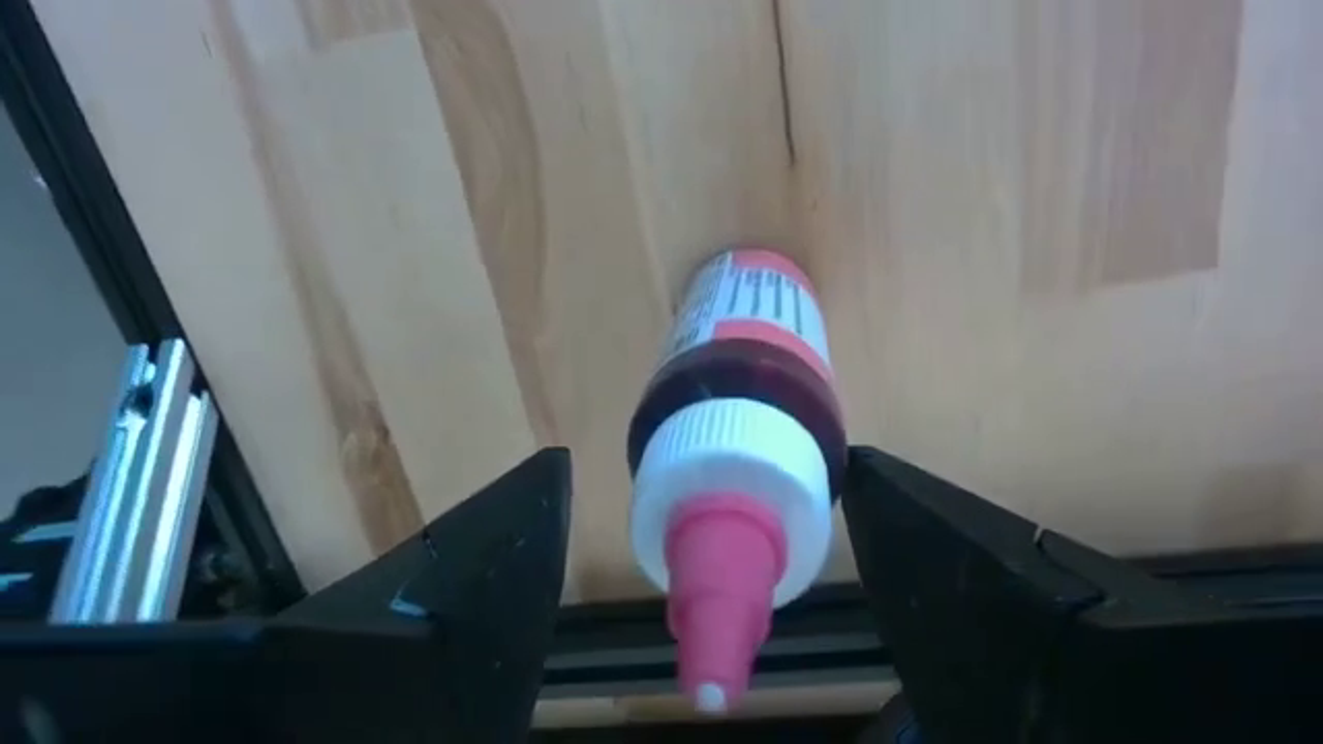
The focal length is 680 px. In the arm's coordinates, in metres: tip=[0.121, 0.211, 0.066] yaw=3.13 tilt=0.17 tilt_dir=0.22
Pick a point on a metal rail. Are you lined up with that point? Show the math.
Metal rail: pixel (125, 497)
Going straight down, the gripper lands at: (724, 485)
Gap right in the picture: about -0.161 m
Gap up in the picture: about -0.042 m
Picture right, in the arm's axes = (cos(yaw), sin(yaw)) = (cos(3.13), sin(3.13)) = (-1.000, 0.012)
Picture up, in the arm's axes = (-sin(yaw), cos(yaw)) = (-0.012, -1.000)
Move = gap right * picture right + gap up * picture up = -0.161 * (-1.000, 0.012) + (-0.042) * (-0.012, -1.000) = (0.162, 0.040) m
Target = tip + move = (0.121, 0.211) + (0.162, 0.040) = (0.283, 0.251) m
Length of the move = sqrt(0.162^2 + 0.040^2) = 0.167 m
Lined up (within 0.02 m)? 0.167 >= 0.02, so no
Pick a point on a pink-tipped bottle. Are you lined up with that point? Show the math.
Pink-tipped bottle: pixel (728, 443)
Going straight down, the gripper lands at: (724, 485)
Gap right in the picture: about 0.001 m
Gap up in the picture: about 0.018 m
Picture right, in the arm's axes = (cos(yaw), sin(yaw)) = (cos(3.13), sin(3.13)) = (-1.000, 0.012)
Picture up, in the arm's axes = (-sin(yaw), cos(yaw)) = (-0.012, -1.000)
Move = gap right * picture right + gap up * picture up = 0.001 * (-1.000, 0.012) + 0.018 * (-0.012, -1.000) = (-0.001, -0.018) m
Target = tip + move = (0.121, 0.211) + (-0.001, -0.018) = (0.120, 0.193) m
Length of the move = sqrt((-0.001)^2 + (-0.018)^2) = 0.018 m
Lined up (within 0.02 m)? 0.018 < 0.02, so yes
